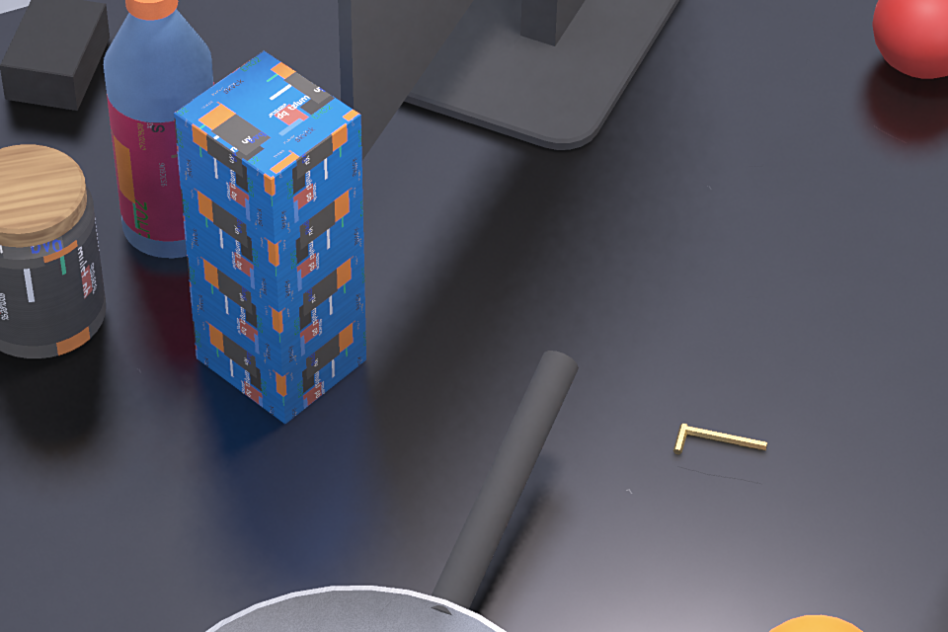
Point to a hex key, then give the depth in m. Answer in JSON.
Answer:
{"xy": [714, 436], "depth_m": 1.596}

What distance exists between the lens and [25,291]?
5.192ft

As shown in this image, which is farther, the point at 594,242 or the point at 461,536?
the point at 594,242

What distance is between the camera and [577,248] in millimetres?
1701

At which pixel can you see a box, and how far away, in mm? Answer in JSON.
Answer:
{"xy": [274, 233], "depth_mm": 1482}

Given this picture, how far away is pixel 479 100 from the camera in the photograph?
177.4 cm

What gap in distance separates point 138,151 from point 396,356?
19.6cm

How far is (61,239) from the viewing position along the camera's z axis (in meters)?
1.568

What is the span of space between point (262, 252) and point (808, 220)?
0.392 meters

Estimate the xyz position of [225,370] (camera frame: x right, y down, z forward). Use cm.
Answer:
(-14.7, 3.2, 161.7)

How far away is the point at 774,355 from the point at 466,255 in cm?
20.2

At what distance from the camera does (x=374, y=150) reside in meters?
1.756

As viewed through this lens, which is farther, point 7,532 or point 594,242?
point 594,242

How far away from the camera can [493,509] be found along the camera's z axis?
4.895 ft

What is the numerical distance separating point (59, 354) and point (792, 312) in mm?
443

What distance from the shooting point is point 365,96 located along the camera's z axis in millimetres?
1578

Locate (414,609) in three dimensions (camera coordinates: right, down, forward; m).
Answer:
(-0.032, 0.157, 1.467)

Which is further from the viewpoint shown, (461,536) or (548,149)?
(548,149)

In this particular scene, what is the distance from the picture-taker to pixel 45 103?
1777 millimetres
